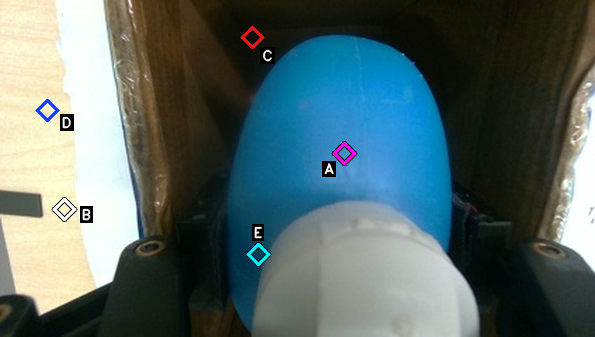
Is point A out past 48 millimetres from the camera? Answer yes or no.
yes

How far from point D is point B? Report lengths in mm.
84 millimetres

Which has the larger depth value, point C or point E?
point C

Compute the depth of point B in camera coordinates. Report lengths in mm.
258 millimetres

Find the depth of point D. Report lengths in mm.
238 millimetres

